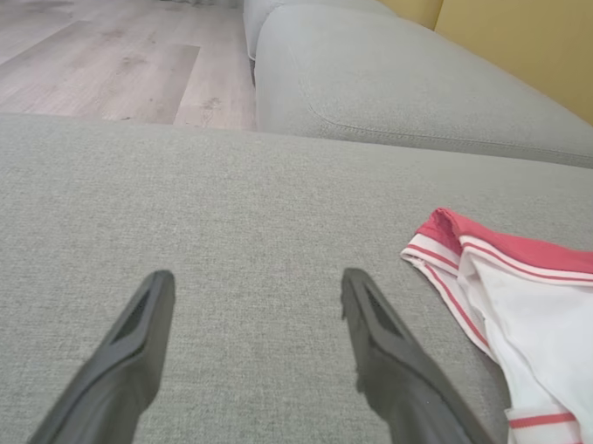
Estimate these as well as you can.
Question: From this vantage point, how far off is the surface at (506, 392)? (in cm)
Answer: About 21.4cm.

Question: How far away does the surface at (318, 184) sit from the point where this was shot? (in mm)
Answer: About 350mm.

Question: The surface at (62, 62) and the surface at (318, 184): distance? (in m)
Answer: About 1.778m.

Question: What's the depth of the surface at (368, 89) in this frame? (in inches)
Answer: About 27.9in.

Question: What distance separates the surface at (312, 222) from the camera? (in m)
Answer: About 0.303m.

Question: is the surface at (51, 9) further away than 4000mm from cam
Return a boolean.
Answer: False

